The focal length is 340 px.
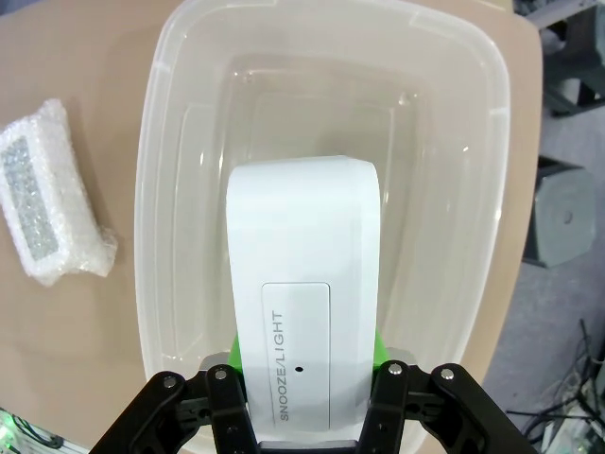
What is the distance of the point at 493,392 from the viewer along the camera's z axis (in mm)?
1375

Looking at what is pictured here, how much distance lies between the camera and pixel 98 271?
26.7 cm

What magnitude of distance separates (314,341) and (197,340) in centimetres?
25.2

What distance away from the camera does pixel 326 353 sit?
101 millimetres

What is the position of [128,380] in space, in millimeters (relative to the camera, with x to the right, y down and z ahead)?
(-199, 167, 333)

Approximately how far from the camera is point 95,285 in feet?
1.007

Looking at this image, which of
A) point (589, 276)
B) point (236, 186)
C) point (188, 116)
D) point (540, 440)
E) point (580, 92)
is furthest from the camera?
point (540, 440)

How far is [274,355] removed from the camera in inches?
3.97

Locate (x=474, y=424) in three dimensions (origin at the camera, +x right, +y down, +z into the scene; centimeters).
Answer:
(4.9, 5.4, 7.9)

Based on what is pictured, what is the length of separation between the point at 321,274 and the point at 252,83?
22.3cm

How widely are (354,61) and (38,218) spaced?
29.5 cm

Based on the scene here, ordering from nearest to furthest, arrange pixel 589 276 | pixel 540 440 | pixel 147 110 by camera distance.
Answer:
1. pixel 147 110
2. pixel 589 276
3. pixel 540 440

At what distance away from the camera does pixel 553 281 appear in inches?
49.27

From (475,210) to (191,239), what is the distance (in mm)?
218

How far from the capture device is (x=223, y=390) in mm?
97

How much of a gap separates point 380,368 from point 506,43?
0.316 meters

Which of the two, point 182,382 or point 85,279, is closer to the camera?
point 182,382

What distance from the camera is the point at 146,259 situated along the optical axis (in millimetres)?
194

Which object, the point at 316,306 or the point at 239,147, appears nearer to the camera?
the point at 316,306

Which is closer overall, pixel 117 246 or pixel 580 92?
pixel 117 246

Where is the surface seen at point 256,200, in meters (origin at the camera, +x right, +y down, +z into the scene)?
(-0.012, -0.009, 0.090)

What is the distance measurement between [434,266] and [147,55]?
11.96 inches

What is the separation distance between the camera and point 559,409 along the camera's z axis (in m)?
1.425
